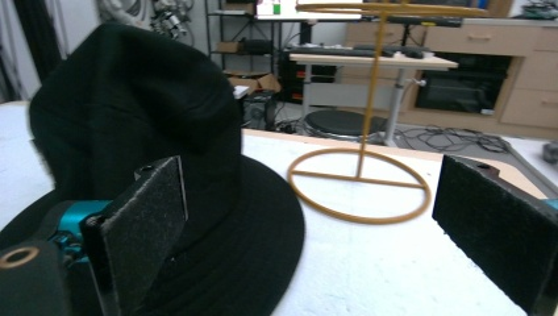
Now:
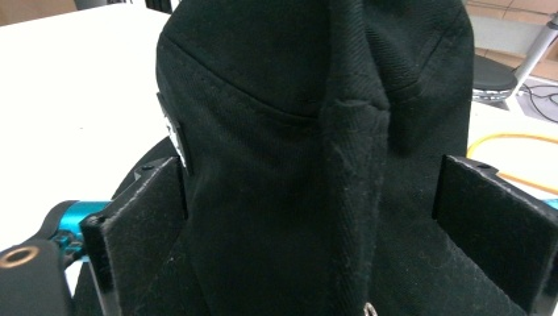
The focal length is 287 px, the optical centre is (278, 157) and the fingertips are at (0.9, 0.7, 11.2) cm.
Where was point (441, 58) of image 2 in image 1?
[212, 100]
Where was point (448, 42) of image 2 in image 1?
[216, 92]
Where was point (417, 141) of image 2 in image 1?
[205, 145]
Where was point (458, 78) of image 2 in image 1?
[220, 109]
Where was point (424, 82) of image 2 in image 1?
[197, 112]
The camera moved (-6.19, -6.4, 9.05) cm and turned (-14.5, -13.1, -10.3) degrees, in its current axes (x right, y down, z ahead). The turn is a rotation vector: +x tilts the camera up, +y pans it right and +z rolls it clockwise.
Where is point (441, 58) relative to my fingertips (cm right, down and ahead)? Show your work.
In image 1: (212, 100)
Lens distortion: small
Without the rotation = (212, 100) rotated by (14.5, 13.1, 10.3) degrees = (295, 15)
Shift in x = 295 - 441 = -146 px
Pixels from centre = 295 - 278 = 17 px
Depth = (focal length * move right - pixels from centre * move ahead) / shift = (287 * (-6.19) - 17 * 9.05) / (-146) = (-1776.53 - 153.85) / (-146) = -1930.38 / (-146) = 13.2 cm
Right of the camera = (x - centre x) * depth / focal length = (441 - 278) * 13.2 / 287 = 7.5 cm
Down from the camera = (y - centre y) * depth / focal length = (58 - 157) * 13.2 / 287 = -4.6 cm
Offset = (right, down, depth) - fingertips = (7.5, -4.6, 13.2) - (0.9, 0.7, 11.2) = (6.6, -5.3, 2.0) cm
Would closing now pinch that exact spot? no
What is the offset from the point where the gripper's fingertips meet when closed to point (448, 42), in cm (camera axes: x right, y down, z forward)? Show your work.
In image 1: (216, 92)
Lens distortion: small
Without the rotation = (216, 92) rotated by (14.5, 13.1, 10.3) degrees = (300, 6)
Shift in x = 300 - 448 = -148 px
Pixels from centre = 300 - 278 = 22 px
Depth = (focal length * move right - pixels from centre * move ahead) / shift = (287 * (-6.19) - 22 * 9.05) / (-148) = (-1776.53 - 199.1) / (-148) = -1975.63 / (-148) = 13.3 cm
Right of the camera = (x - centre x) * depth / focal length = (448 - 278) * 13.3 / 287 = 7.9 cm
Down from the camera = (y - centre y) * depth / focal length = (42 - 157) * 13.3 / 287 = -5.3 cm
Offset = (right, down, depth) - fingertips = (7.9, -5.3, 13.3) - (0.9, 0.7, 11.2) = (7.0, -6.0, 2.1) cm
Would closing now pinch that exact spot? no
